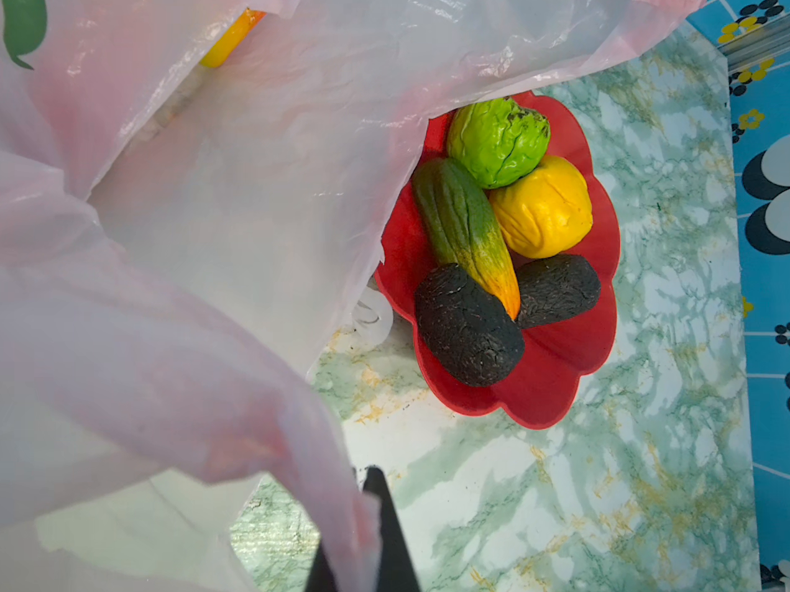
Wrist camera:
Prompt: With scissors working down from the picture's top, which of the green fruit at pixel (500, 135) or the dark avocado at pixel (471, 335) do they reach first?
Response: the green fruit

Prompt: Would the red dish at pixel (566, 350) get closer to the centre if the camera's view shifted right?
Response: yes

